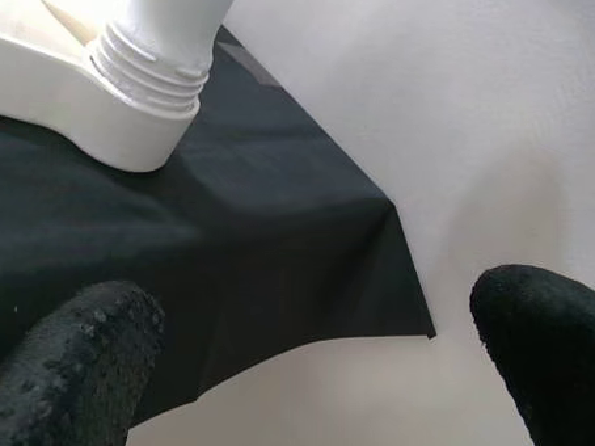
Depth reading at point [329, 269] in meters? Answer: 0.414 m
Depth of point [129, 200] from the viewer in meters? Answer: 0.277 m
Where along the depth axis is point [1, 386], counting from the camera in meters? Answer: 0.061 m
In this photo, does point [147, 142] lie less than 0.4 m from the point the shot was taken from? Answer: yes
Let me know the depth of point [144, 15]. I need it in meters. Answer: 0.258 m
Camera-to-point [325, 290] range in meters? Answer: 0.421 m
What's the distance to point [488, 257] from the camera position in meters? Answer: 0.416 m
